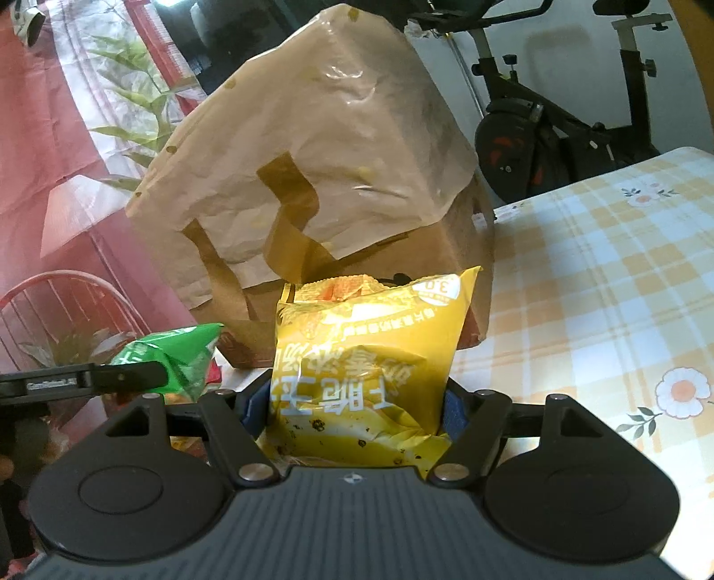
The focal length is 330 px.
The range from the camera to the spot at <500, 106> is 1018 mm.
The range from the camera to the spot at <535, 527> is 37 mm.
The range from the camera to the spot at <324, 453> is 103 mm.
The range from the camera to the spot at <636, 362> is 119 mm.
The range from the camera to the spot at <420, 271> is 187 mm.
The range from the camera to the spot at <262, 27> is 1121 mm.
